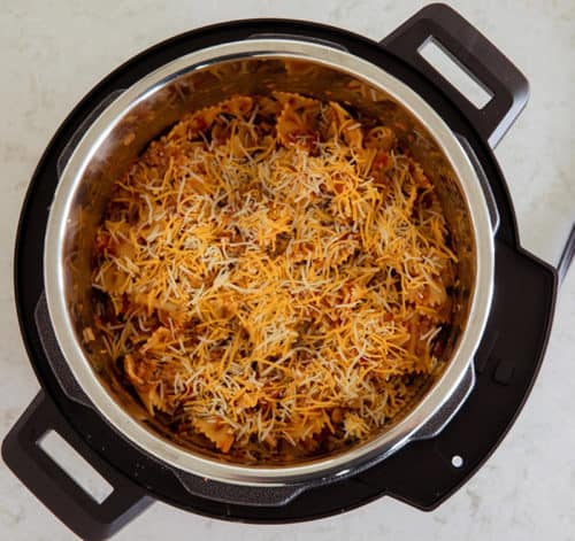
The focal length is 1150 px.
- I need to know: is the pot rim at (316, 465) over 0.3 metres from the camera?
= Yes.
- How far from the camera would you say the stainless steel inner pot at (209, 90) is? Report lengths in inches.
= 25.3
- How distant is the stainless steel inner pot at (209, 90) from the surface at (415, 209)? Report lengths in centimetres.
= 13.4
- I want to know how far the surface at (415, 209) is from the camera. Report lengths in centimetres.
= 64.8
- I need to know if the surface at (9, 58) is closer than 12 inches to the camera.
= No.
